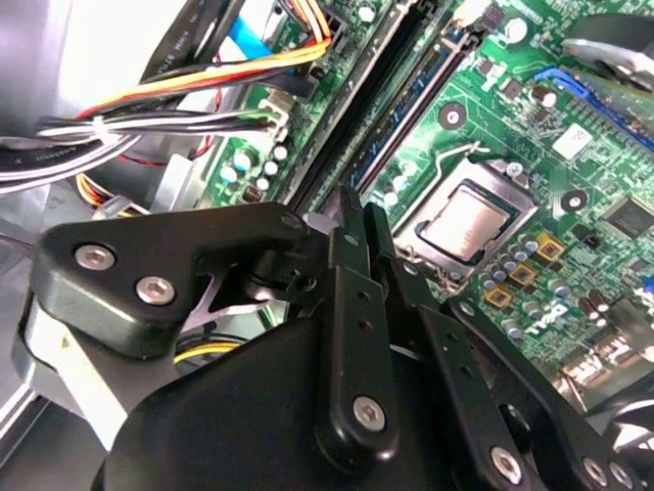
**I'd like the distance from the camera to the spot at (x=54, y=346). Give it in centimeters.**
7.4 centimeters.

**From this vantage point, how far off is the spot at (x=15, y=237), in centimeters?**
15.8 centimeters.

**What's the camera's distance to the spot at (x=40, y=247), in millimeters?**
71 millimeters.

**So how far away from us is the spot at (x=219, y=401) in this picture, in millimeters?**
63 millimeters.

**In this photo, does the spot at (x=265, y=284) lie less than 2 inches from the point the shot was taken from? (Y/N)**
N.

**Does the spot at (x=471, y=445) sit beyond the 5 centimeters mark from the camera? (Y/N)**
Y.

